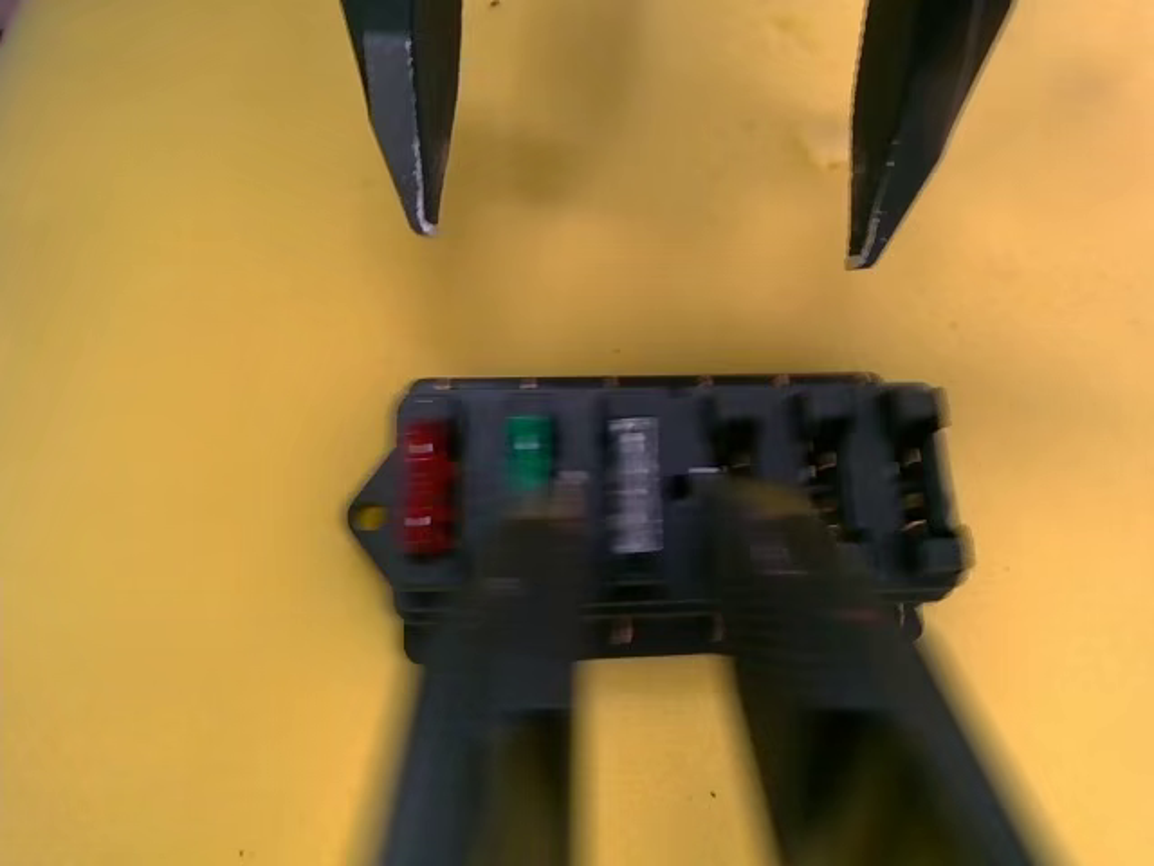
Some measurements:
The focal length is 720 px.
est. length of the white fuse at (631,484) (centimetres): 2.1
the red fuse at (426,491) real-world length (centimetres): 2.0
the green fuse at (529,448) z-depth (centimetres): 11.0
